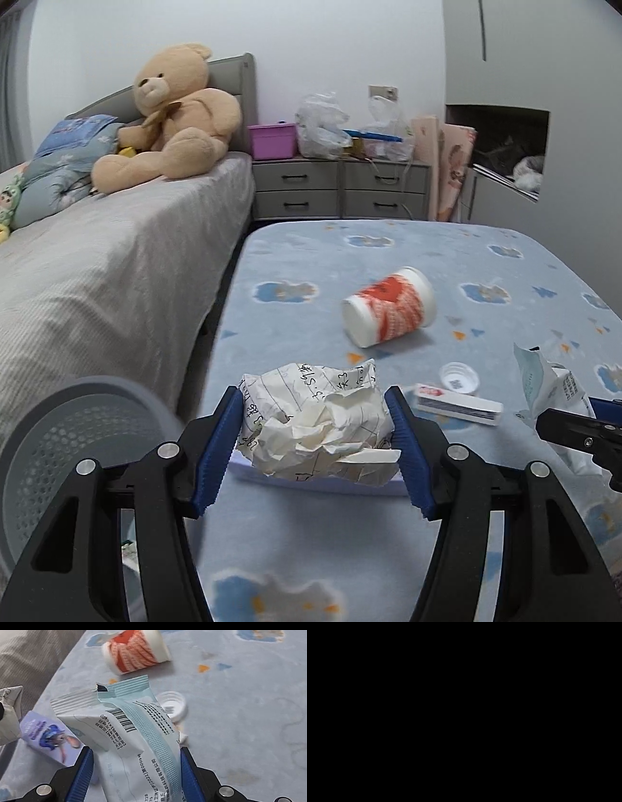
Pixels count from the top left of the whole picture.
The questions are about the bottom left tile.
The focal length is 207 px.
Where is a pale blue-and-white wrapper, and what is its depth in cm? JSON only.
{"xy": [135, 763], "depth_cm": 10.5}
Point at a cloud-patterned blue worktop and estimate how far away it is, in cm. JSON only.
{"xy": [269, 676], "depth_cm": 21.7}
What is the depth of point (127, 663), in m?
0.273
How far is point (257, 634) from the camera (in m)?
0.272
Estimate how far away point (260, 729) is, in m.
0.182
